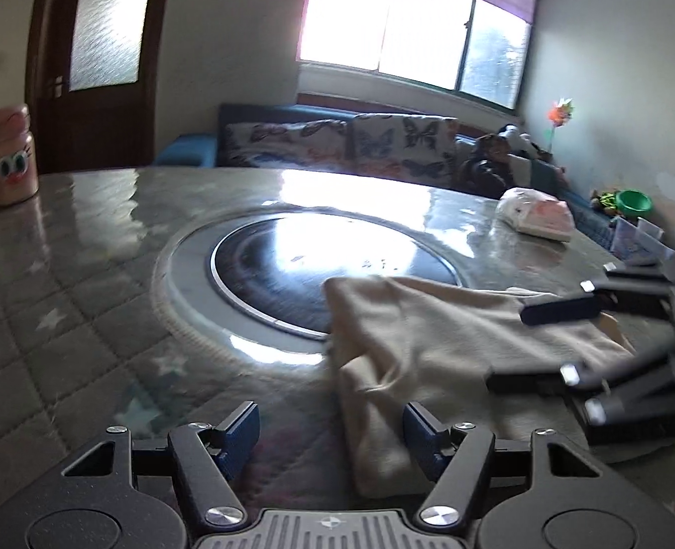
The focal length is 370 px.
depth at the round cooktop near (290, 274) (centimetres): 30.6
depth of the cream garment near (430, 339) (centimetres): 20.4
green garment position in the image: no green garment in view
